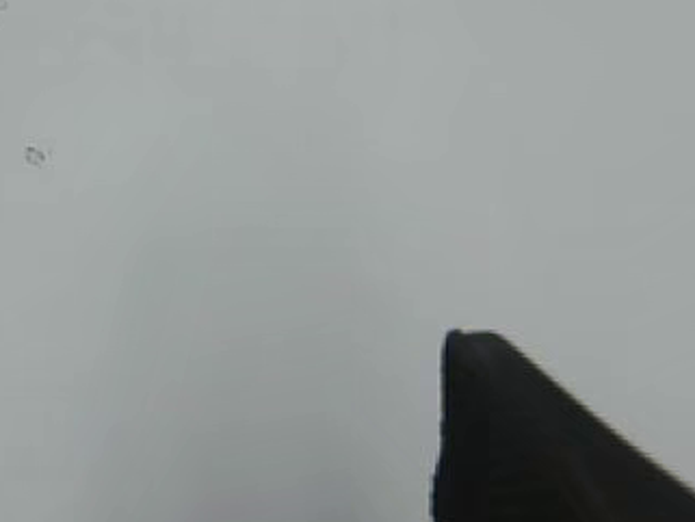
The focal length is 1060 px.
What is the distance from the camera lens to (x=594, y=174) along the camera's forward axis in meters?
0.44

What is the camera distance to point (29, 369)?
0.35 metres

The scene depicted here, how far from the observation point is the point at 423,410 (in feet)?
1.21

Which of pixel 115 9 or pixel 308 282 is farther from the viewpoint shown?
pixel 115 9

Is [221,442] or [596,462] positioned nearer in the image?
[596,462]

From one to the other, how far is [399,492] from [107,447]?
0.10 m

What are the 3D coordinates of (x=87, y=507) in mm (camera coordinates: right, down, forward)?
(-80, 76, 327)

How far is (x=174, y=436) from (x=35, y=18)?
197mm

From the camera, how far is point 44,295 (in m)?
0.36

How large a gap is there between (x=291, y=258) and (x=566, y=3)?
19.8cm

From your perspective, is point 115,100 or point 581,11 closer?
point 115,100

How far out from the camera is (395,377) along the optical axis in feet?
1.23

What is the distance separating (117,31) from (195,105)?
5.1cm

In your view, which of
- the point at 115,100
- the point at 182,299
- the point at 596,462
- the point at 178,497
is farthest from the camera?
the point at 115,100

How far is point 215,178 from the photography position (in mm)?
406

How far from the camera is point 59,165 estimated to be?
1.293 feet

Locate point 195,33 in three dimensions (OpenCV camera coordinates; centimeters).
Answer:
(-6.4, -9.7, 44.6)

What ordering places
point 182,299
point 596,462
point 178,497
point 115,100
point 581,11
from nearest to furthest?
point 596,462, point 178,497, point 182,299, point 115,100, point 581,11

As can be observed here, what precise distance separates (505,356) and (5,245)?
290 mm

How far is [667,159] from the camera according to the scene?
0.46 m

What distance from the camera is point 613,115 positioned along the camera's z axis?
1.522 feet

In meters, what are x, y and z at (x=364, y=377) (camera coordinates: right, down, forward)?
(0.006, 0.040, 0.372)

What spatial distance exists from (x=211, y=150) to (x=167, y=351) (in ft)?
0.30
